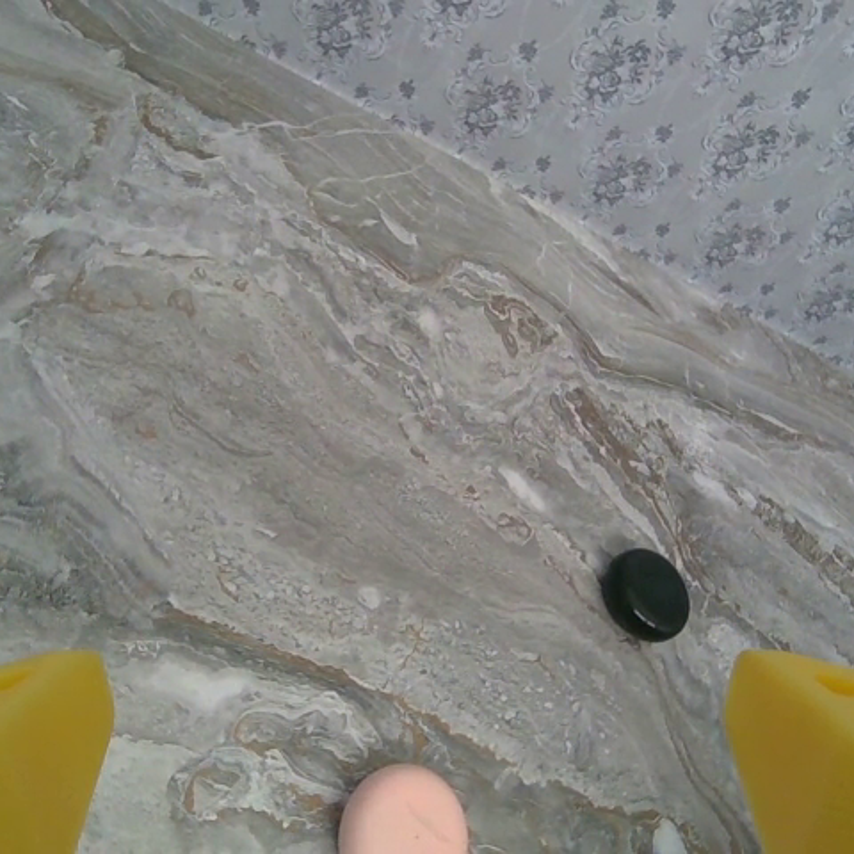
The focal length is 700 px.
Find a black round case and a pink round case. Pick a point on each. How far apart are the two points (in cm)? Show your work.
Black round case: at (646, 593), depth ≈ 35.9 cm
Pink round case: at (402, 812), depth ≈ 25.3 cm
Offset across the image ≈ 13.7 cm
Depth offset = 35.9 - 25.3 = 10.6 cm
Distance = √(offset across the image² + depth offset²) = √(13.7² + 10.6²) = 17.3 cm
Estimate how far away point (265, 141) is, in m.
0.424
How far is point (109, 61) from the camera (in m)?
0.397
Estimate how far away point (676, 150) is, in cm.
50.6
